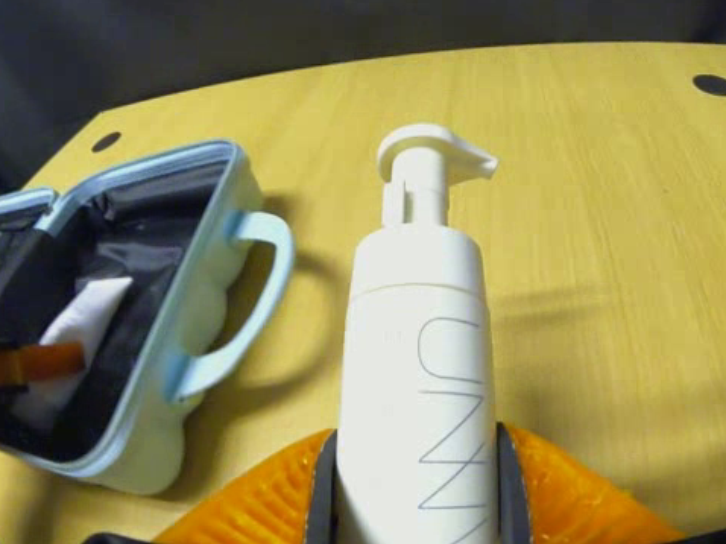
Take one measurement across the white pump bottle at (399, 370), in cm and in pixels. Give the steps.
True size ≈ 4.2 cm
Opposite edges: (342, 370), (491, 370)
Size in pixels = 491 - 342 = 149 px
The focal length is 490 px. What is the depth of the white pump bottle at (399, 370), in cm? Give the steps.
Distance from the camera = focal length · true size / size in pixels = 490 · 4.2 / 149 = 13.8 cm
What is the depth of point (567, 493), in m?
0.099
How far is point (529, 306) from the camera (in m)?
0.330
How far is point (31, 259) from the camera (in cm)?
36.9
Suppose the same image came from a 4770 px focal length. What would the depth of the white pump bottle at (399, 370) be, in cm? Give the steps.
Distance from the camera = focal length · true size / size in pixels = 4770 · 4.2 / 149 = 134.5 cm
